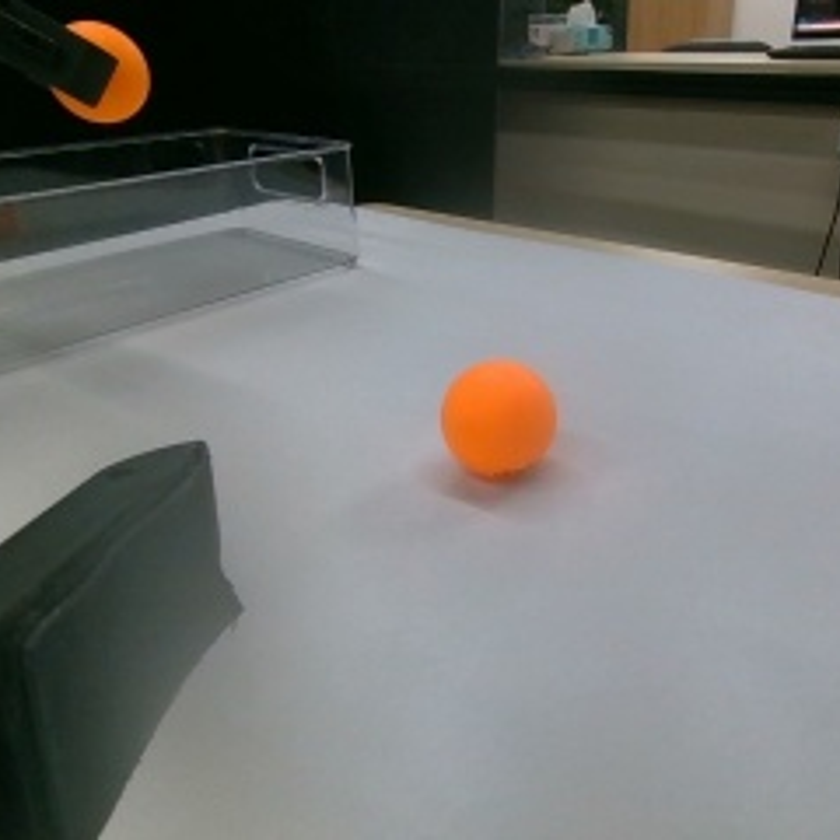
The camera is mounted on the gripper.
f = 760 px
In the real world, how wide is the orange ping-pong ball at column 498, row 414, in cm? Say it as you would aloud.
Four centimetres

